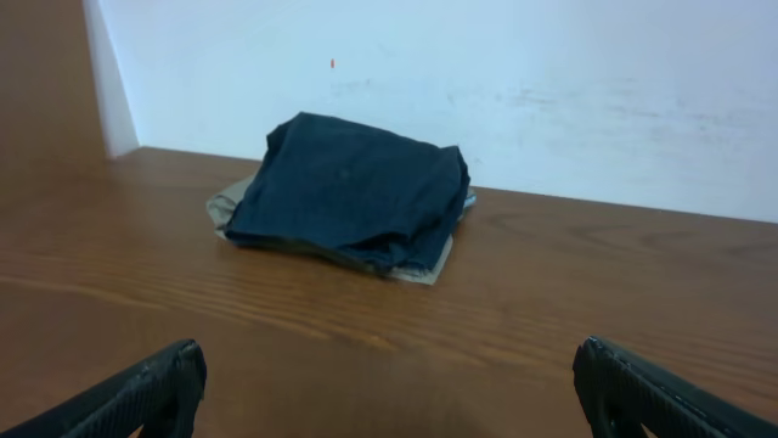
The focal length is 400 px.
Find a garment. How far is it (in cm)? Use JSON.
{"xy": [360, 187], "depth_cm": 44.4}
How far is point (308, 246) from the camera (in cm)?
39.3
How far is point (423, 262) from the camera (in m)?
0.400
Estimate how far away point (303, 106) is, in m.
0.611
